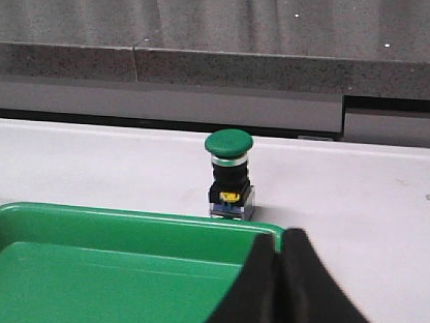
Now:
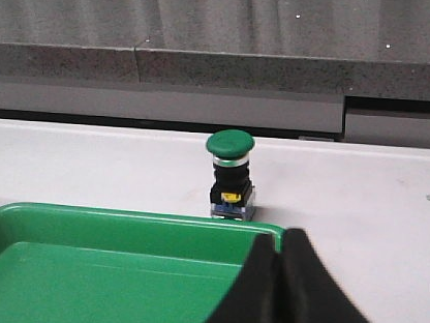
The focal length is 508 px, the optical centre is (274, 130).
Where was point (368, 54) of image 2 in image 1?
[367, 53]
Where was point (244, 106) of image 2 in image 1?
[243, 105]
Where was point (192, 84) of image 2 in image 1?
[191, 83]
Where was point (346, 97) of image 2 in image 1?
[345, 97]
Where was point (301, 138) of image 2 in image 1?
[300, 137]
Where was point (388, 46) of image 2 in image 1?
[387, 45]
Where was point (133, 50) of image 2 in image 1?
[132, 49]
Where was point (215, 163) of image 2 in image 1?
[214, 162]
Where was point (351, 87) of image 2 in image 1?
[351, 86]
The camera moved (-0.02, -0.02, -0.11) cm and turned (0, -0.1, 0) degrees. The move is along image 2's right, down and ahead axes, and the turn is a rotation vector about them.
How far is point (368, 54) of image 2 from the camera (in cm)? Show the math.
Same point in image 1: (367, 53)
Lens distortion: small
With the camera's turn undone = (367, 53) rotated by (0, 0.1, 0) degrees = (368, 53)
Shift in y = 53 − 54 = -1 px, too small to triangulate
Depth by eye ≈ 52.1 cm
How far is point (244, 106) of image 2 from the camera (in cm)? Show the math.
Same point in image 1: (243, 105)
Lens distortion: small
With the camera's turn undone = (243, 105) rotated by (0, 0.1, 0) degrees = (244, 105)
Shift in y = 105 − 106 = -1 px, too small to triangulate
Depth by eye ≈ 56.6 cm
